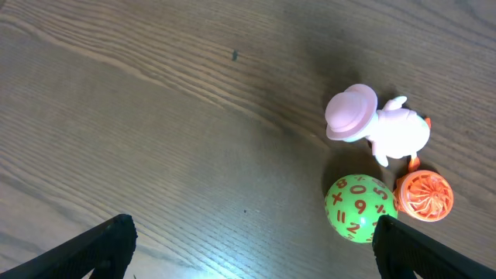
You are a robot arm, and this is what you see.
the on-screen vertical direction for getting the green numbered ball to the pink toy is up
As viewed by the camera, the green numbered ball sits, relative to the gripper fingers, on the right.
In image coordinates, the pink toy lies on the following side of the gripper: right.
